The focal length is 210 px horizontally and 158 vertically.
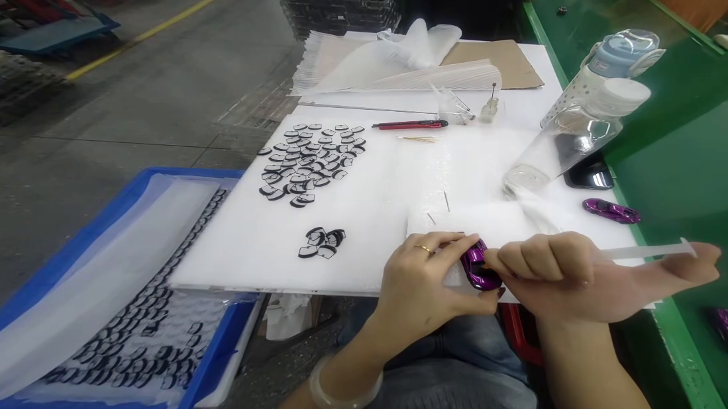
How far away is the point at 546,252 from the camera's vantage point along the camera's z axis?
0.107m

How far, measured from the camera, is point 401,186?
31.8cm

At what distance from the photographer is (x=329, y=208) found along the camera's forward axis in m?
0.325

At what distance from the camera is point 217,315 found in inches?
20.89

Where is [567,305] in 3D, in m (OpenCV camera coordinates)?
(0.141, 0.097, 0.112)

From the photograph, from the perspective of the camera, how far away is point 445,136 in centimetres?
35.8

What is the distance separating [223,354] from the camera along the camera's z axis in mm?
448

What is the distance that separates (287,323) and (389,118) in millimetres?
854

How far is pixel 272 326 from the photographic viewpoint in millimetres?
770

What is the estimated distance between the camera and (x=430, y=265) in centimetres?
16.7

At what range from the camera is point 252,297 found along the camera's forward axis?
0.405 m

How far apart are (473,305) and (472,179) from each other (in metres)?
0.232

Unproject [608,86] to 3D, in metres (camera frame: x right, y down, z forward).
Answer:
(0.195, -0.130, 0.122)

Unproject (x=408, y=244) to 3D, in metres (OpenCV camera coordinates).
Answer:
(0.044, 0.053, 0.203)

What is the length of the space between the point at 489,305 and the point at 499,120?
1.395ft

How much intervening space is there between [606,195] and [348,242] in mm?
403
